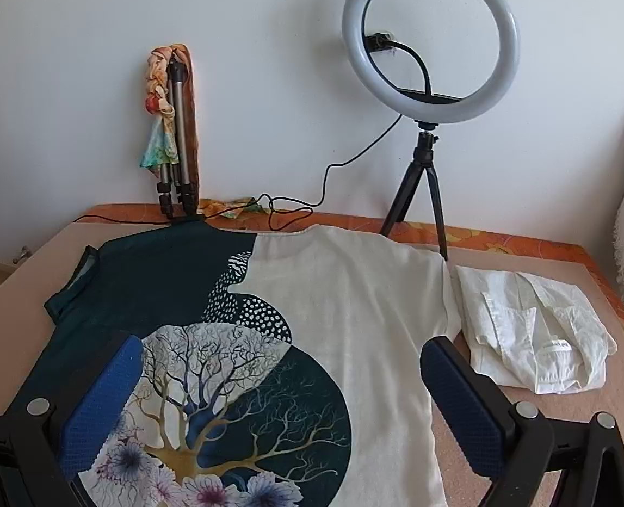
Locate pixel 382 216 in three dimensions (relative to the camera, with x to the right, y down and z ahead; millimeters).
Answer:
(138, -71, 647)

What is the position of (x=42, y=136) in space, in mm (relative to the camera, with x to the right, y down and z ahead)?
(-680, -297, 610)

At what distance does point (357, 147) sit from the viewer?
0.575 metres

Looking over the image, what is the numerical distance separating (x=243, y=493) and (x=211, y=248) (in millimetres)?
381

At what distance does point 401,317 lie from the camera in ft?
1.326

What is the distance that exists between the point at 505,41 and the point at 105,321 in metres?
0.630

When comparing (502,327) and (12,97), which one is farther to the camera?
(12,97)

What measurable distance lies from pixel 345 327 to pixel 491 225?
427mm

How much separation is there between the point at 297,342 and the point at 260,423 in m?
0.110

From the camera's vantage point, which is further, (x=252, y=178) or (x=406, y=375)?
(x=252, y=178)

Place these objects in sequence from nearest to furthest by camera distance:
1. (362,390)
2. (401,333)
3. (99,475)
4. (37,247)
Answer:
(99,475) → (362,390) → (401,333) → (37,247)

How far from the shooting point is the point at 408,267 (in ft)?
1.573

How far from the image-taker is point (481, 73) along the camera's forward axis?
1.525 ft

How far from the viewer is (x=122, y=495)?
7.88 inches

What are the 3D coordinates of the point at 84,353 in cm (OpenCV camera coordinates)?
(-27.1, 12.5, 32.4)

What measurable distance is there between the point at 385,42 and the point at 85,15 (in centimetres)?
60.2

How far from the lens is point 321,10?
0.442 m

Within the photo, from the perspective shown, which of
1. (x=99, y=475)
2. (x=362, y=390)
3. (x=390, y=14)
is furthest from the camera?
(x=390, y=14)

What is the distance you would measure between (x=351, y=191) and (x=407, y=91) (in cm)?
23.2

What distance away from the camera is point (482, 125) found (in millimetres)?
517

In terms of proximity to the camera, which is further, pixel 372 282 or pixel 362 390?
pixel 372 282

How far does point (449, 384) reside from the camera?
0.092m

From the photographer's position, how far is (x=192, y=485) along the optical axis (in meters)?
0.224
